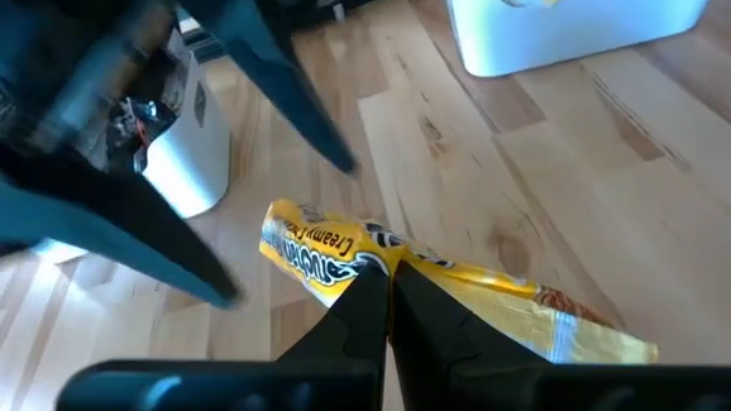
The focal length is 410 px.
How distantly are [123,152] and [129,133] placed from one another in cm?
1.5

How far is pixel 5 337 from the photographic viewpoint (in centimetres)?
30.8

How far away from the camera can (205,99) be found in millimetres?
357

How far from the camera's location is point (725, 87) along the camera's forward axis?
0.281 m

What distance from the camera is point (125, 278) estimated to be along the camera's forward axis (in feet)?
1.034

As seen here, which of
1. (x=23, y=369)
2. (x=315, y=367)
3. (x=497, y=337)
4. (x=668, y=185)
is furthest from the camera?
(x=23, y=369)

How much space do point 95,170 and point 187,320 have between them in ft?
0.533

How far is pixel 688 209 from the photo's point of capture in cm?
23.2

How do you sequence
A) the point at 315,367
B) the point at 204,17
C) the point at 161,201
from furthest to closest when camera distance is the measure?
the point at 161,201 → the point at 204,17 → the point at 315,367

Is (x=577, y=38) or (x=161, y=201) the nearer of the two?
(x=161, y=201)

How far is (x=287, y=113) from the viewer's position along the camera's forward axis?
11.8cm

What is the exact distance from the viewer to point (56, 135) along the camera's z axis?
0.129m

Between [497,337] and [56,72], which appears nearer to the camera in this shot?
[497,337]

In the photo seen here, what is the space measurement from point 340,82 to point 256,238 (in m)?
0.195

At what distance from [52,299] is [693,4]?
0.542 meters

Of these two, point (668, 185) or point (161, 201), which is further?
point (668, 185)

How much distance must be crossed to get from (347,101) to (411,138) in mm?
92

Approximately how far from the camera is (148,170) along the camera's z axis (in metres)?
0.294

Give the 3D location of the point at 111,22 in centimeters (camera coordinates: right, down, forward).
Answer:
(-7.9, -5.7, 12.5)

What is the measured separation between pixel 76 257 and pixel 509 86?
0.399m

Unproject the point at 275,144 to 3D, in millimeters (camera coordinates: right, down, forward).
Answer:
(-84, -56, 378)

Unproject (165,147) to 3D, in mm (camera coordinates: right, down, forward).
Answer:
(-141, -41, 284)

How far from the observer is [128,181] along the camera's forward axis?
0.149 meters
